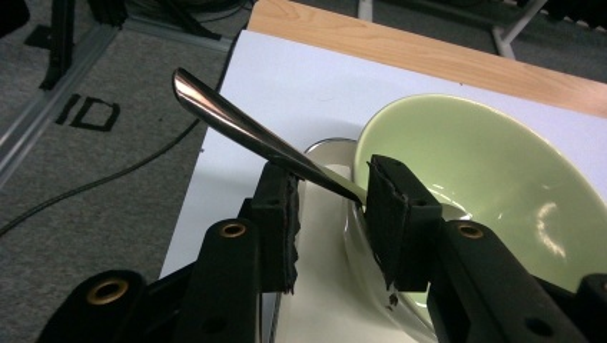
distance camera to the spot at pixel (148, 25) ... 43.1 inches.
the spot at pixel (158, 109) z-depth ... 37.2 inches.
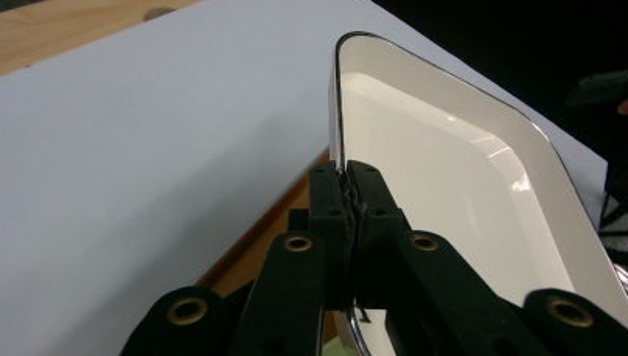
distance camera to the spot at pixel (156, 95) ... 11.6 inches.
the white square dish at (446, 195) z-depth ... 7.9 inches.
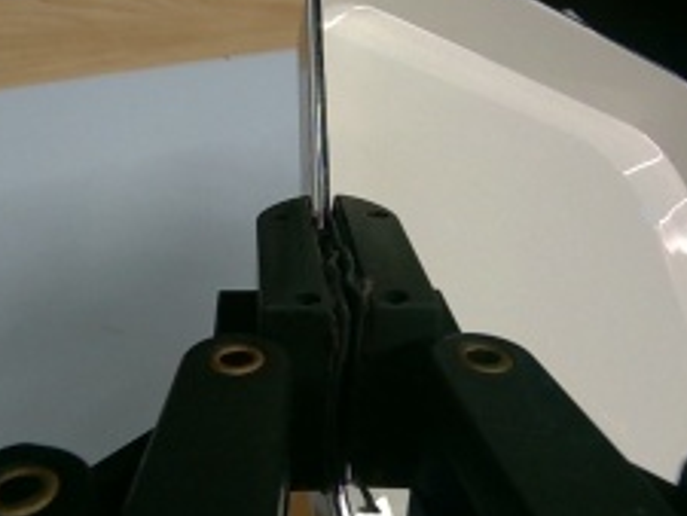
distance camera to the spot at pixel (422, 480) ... 3.1 inches.
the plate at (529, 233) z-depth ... 8.4 inches.
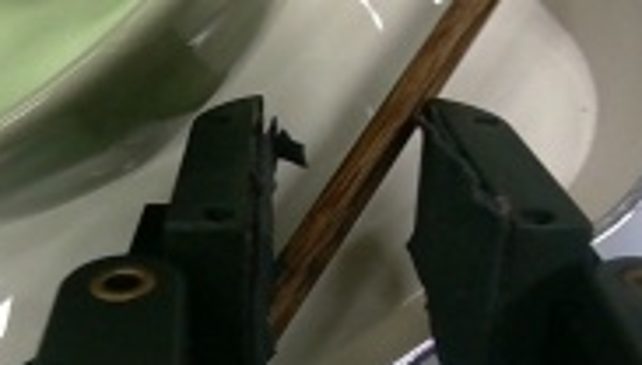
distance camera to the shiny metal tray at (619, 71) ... 4.6 inches.
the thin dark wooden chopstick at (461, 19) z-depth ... 4.3 inches.
